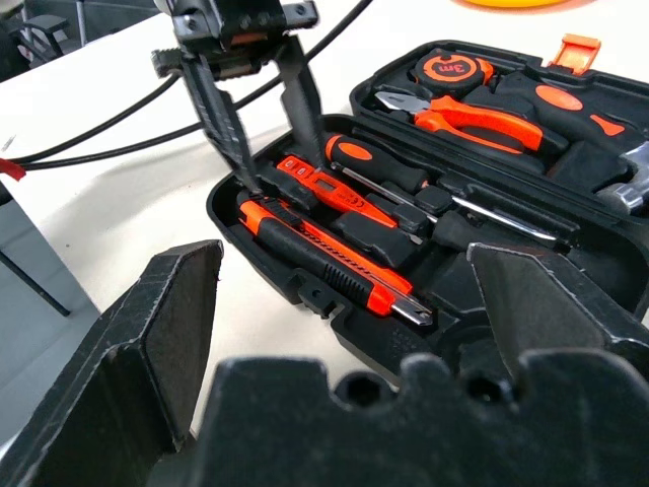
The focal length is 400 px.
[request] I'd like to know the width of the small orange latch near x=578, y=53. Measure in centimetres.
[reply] 2.8 centimetres
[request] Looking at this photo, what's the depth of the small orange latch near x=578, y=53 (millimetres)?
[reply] 313 millimetres
